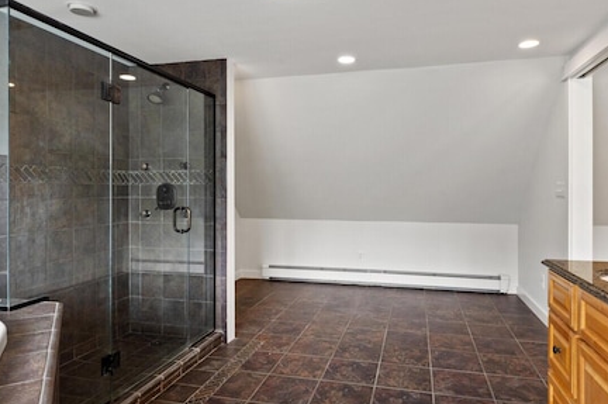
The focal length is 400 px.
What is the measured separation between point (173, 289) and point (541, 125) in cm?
354

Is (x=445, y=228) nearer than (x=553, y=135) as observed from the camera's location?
No

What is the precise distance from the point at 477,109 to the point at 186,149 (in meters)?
2.58

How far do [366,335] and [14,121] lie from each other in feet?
9.72

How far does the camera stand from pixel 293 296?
4.63 m

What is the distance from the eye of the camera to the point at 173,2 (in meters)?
2.29

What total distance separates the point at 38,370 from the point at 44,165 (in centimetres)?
224

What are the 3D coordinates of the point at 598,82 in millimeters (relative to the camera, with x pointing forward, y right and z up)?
(3108, 2400, 975)

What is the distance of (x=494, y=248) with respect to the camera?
15.0 feet

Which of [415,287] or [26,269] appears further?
[415,287]

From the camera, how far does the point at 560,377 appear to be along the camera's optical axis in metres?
1.74

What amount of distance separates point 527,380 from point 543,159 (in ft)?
6.64

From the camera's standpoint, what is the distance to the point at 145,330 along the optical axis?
322cm

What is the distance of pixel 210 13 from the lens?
2414mm

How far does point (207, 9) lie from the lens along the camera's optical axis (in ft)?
7.74

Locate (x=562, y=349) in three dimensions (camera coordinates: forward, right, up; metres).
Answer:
(1.73, 1.14, -0.65)

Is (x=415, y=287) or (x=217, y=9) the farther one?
(x=415, y=287)

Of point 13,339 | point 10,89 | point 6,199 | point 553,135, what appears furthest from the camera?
point 553,135

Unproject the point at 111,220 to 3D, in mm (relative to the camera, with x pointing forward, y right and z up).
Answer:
(3217, -1485, -137)

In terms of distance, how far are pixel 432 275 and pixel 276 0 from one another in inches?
144

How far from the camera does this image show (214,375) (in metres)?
2.77

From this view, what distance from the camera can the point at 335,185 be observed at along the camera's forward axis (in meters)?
4.62

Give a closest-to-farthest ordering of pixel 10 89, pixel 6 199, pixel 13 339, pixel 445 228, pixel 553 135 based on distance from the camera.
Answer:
pixel 13 339
pixel 10 89
pixel 6 199
pixel 553 135
pixel 445 228
